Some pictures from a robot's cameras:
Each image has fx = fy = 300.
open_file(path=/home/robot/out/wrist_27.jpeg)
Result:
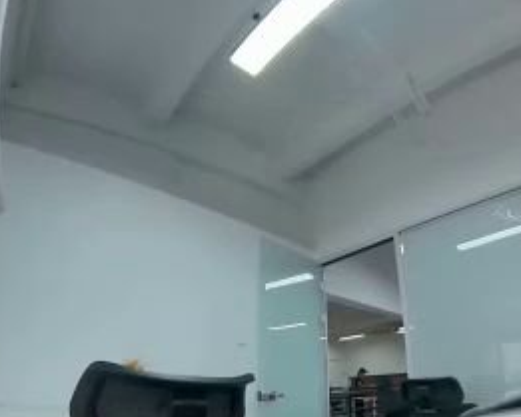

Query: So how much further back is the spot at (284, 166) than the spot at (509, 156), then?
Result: approximately 1.52m
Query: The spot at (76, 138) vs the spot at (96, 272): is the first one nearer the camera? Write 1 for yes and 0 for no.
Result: 0
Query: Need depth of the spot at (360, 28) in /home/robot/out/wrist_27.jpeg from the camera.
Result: approximately 2.32m
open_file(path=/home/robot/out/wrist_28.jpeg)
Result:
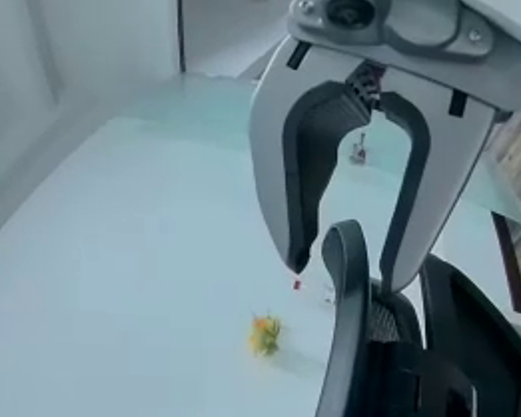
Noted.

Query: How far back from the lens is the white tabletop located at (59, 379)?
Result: approximately 0.80m
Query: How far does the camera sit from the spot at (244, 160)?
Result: approximately 1.63m
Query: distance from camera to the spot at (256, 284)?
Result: approximately 1.07m
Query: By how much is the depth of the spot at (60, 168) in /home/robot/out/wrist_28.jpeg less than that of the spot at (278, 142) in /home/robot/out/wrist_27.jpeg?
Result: 1.84m
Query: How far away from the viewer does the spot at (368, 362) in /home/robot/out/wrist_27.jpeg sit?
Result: approximately 3.53m
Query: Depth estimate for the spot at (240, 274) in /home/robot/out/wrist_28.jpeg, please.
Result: approximately 1.10m
